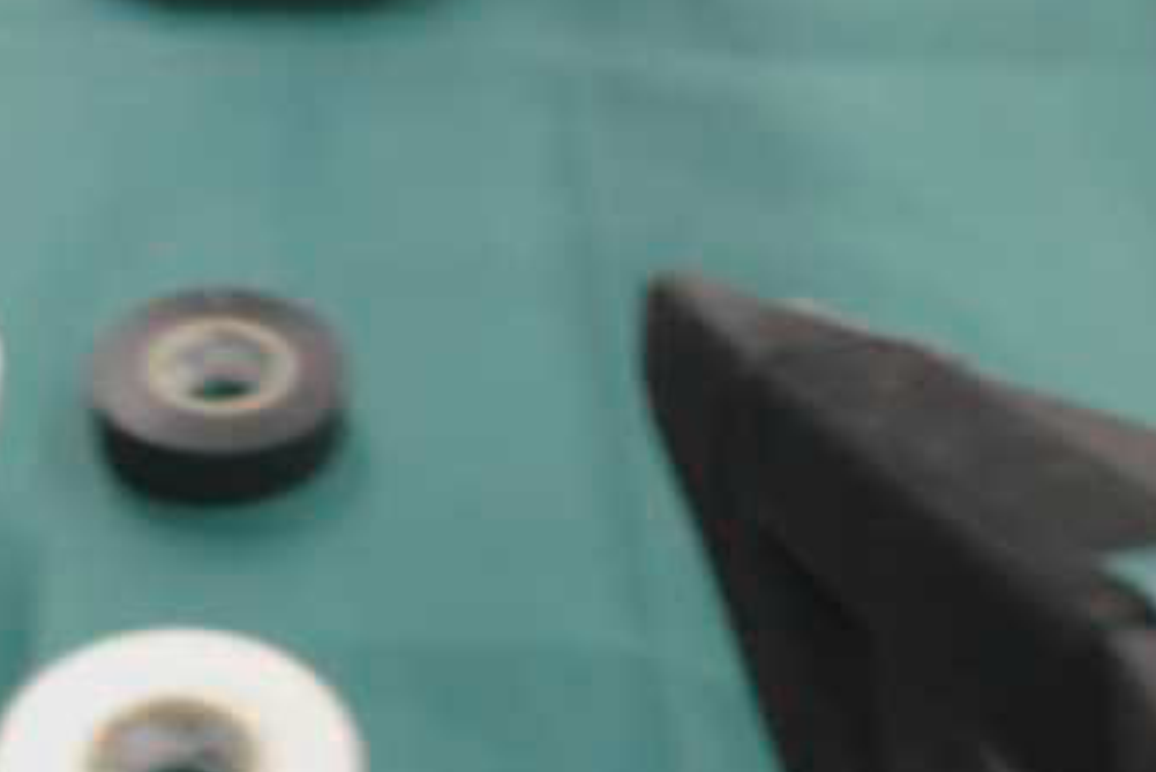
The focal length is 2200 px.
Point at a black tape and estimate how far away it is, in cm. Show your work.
Location: (219, 389)
Endpoints: (95, 396), (344, 396)
Size in the image = 344 - 95 = 249 px
Physical size ~ 6.4 cm
Depth = focal length * physical size / size in the image = 2200 * 6.4 / 249 = 56.5 cm
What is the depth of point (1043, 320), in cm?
62.2
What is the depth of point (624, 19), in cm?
75.0
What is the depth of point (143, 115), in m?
0.700
